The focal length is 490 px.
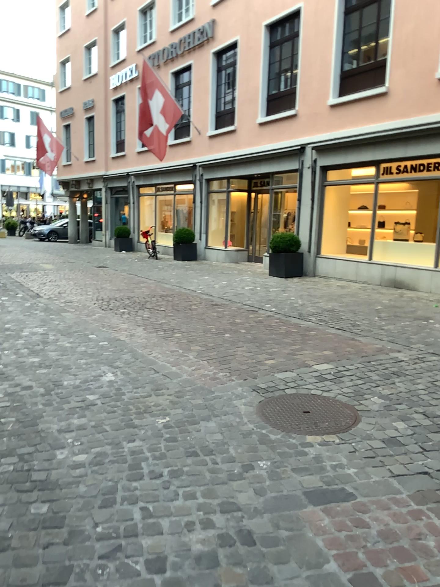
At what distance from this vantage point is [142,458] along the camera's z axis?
107 inches

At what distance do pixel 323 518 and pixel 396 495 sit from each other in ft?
1.49

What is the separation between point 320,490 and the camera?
2.46 m

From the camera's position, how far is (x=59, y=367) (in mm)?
4297

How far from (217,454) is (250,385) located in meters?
1.23

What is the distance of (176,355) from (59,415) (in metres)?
1.69

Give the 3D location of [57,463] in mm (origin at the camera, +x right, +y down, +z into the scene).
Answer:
(-876, 953, 2631)

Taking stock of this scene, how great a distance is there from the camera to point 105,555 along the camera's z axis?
193cm

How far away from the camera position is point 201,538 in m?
2.06

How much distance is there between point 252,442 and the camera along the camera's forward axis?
2994mm

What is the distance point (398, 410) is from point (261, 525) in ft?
5.60

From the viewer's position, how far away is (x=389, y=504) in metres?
2.34

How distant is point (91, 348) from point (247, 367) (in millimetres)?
1620

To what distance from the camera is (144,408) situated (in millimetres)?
3461

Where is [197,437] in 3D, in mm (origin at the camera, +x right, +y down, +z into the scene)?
(-137, 937, 3021)

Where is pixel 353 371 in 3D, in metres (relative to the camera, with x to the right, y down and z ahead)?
(1.20, 0.75, 4.35)

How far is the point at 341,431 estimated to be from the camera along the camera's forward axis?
3148 mm
